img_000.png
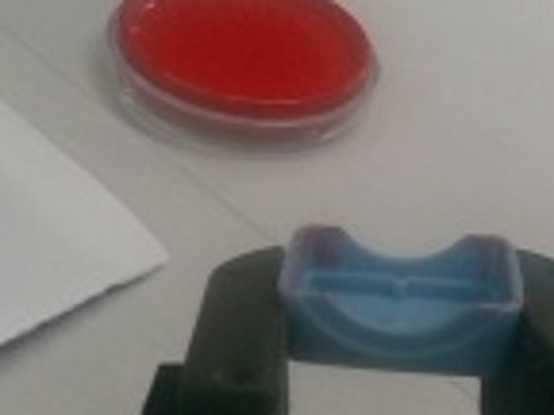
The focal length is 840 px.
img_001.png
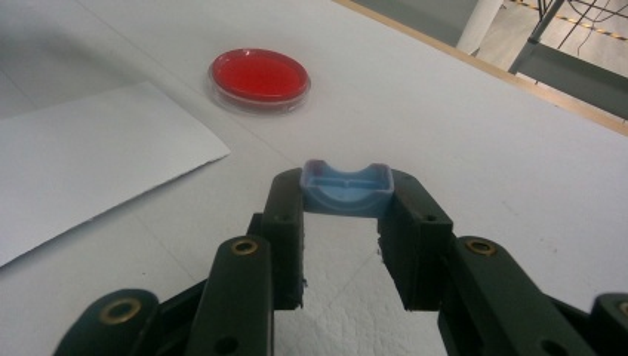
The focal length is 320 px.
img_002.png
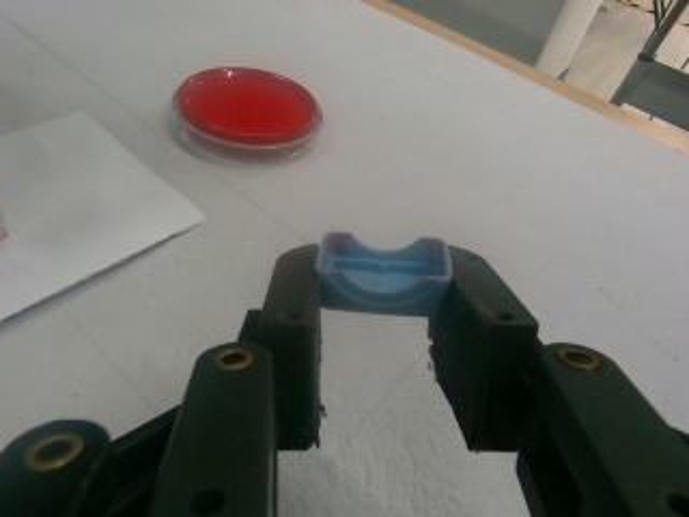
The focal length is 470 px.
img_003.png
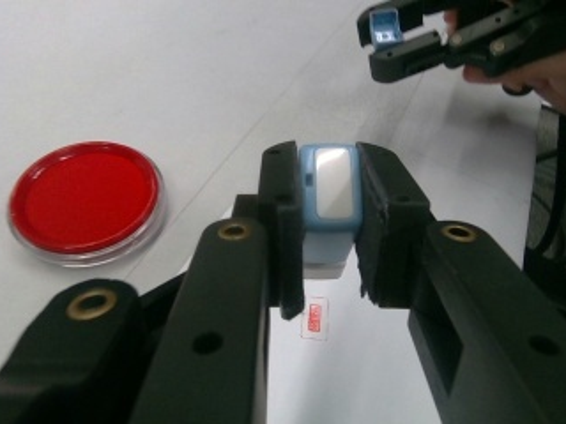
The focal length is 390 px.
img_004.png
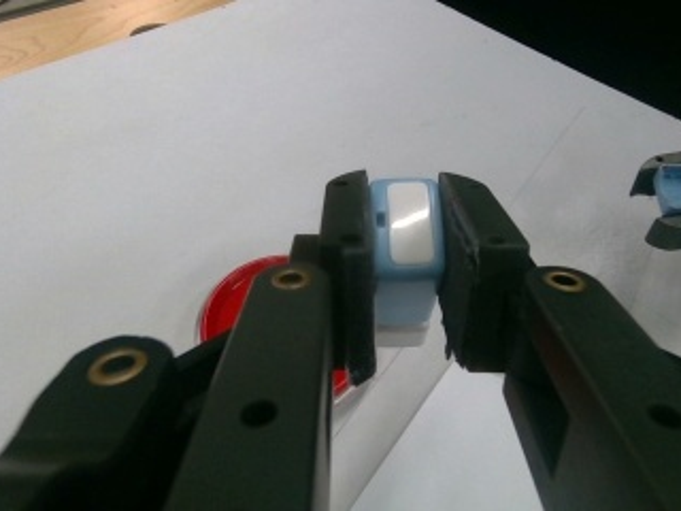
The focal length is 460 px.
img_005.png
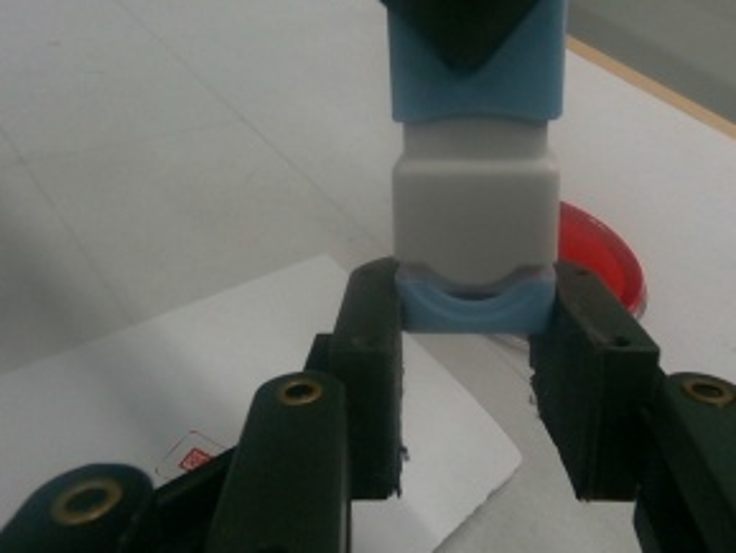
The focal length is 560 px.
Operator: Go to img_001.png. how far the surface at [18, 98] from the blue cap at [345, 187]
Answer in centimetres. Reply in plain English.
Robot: The real-world distance between the surface at [18, 98] and the blue cap at [345, 187] is approximately 23.8 cm.
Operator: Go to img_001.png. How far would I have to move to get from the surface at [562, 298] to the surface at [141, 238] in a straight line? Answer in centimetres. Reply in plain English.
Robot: Measured in 3D, the distance from the surface at [562, 298] to the surface at [141, 238] is 21.9 cm.
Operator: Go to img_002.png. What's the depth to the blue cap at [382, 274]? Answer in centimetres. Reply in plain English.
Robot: Along the camera's viewing axis, the blue cap at [382, 274] is 8.0 cm out.
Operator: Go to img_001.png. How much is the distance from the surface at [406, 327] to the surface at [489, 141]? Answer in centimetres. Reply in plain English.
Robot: Measured in 3D, the distance from the surface at [406, 327] to the surface at [489, 141] is 19.1 cm.
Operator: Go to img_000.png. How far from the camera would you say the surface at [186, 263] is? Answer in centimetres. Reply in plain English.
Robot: The camera depth at the surface at [186, 263] is 19.8 cm.
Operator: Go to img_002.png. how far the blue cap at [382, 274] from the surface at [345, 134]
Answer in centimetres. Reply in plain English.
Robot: A string stretched from the blue cap at [382, 274] to the surface at [345, 134] would measure 21.1 cm.
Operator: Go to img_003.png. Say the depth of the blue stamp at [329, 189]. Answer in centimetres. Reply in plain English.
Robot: From the lens, the blue stamp at [329, 189] is about 10.2 cm away.
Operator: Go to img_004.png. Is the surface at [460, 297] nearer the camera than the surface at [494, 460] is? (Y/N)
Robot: Y.
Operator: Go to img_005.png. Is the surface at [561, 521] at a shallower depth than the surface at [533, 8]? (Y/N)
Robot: N.
